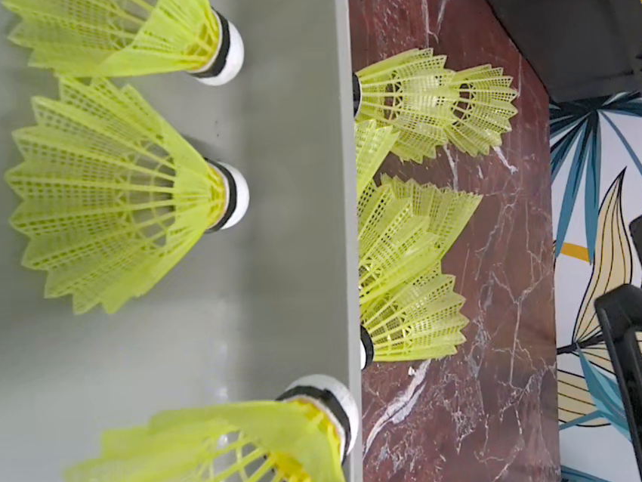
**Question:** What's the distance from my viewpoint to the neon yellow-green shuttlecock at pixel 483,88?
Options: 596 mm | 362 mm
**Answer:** 362 mm

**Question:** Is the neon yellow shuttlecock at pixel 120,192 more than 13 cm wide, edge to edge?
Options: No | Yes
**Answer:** No

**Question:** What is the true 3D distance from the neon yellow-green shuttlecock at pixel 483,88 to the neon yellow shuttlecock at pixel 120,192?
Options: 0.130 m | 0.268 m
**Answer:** 0.268 m

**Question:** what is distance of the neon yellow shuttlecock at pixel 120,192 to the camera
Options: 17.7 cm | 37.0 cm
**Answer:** 17.7 cm

